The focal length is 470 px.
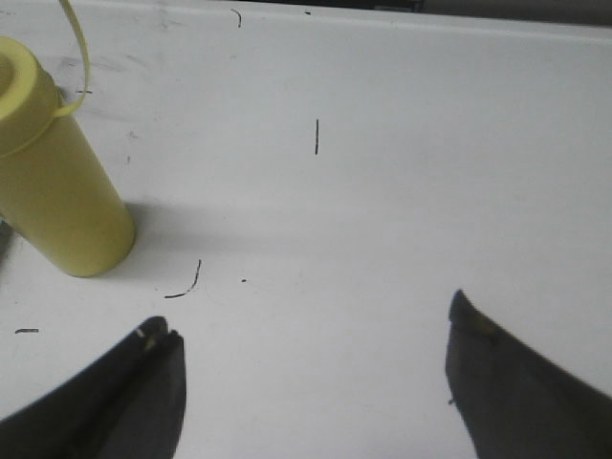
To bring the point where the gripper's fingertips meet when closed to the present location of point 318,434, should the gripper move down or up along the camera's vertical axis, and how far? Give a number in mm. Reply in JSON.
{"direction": "down", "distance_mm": 106}

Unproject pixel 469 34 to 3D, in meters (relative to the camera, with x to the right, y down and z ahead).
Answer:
(0.172, -0.189, 0.488)

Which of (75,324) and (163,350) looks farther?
(75,324)

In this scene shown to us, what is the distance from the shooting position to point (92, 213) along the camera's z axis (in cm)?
29.0

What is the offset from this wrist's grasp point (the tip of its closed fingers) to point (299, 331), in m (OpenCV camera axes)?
(-0.005, 0.048, 0.217)

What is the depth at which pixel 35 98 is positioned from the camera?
0.701 feet

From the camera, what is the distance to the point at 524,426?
0.258ft

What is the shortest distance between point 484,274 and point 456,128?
0.464 ft

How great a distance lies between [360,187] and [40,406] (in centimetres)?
33.6

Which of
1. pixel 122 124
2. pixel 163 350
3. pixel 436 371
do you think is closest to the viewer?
pixel 163 350

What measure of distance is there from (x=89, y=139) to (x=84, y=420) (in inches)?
14.70

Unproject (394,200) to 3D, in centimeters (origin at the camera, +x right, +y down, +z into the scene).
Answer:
(7.6, -1.5, 39.0)

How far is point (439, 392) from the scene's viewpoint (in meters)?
0.319

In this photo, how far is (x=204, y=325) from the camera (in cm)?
33.2

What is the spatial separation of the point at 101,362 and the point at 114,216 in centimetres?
24.8

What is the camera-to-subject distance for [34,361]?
1.028ft

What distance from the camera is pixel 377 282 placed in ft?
1.164

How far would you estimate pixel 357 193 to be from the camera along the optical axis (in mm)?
391

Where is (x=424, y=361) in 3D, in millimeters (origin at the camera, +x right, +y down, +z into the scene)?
(84, 100, 329)

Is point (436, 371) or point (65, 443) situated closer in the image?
point (65, 443)

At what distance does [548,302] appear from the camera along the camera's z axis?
0.355m

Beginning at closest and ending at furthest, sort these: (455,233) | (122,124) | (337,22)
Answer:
(455,233) → (122,124) → (337,22)

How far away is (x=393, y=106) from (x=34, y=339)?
344mm

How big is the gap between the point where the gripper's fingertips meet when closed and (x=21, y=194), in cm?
19.8

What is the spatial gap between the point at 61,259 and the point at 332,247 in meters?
0.191

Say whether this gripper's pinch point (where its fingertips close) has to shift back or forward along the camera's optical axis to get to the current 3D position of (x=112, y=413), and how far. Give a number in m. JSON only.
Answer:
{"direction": "back", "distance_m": 0.037}

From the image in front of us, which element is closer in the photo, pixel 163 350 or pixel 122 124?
pixel 163 350
